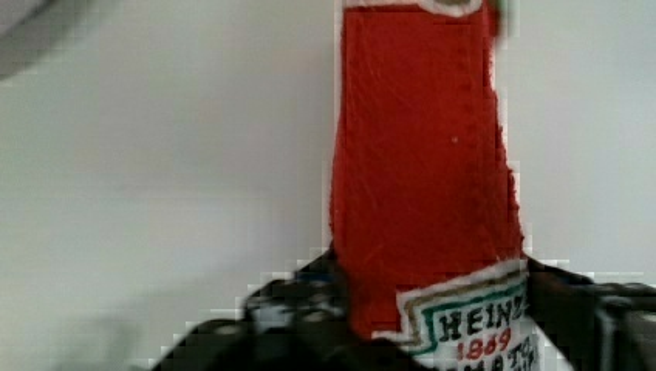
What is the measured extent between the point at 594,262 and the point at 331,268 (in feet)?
0.420

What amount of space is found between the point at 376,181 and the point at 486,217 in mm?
36

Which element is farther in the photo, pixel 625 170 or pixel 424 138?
pixel 625 170

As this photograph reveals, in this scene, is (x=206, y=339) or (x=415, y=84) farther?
(x=415, y=84)

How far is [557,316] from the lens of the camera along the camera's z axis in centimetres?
13.5

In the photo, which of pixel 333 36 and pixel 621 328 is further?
pixel 333 36

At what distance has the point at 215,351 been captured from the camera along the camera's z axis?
0.094 m

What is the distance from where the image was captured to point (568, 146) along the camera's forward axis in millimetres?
214

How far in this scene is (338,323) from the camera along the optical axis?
0.106m

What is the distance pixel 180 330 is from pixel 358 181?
104 mm

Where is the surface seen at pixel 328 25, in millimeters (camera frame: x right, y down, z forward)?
(-4, -73, 225)

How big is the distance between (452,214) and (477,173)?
15mm

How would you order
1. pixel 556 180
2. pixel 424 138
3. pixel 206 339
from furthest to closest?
1. pixel 556 180
2. pixel 424 138
3. pixel 206 339

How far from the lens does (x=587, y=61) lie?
223mm

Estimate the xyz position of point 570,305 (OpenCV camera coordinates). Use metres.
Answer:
(0.062, 0.033, 0.129)

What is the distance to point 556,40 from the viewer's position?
0.743 ft

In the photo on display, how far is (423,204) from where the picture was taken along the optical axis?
15.3cm

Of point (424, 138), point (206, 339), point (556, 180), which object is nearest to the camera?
point (206, 339)

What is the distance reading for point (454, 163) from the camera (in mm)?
153

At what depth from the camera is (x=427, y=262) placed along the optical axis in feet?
0.493

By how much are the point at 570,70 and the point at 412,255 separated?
0.133m

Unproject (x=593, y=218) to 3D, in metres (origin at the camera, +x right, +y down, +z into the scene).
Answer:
(0.111, 0.017, 0.209)

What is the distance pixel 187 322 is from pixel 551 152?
0.174 metres
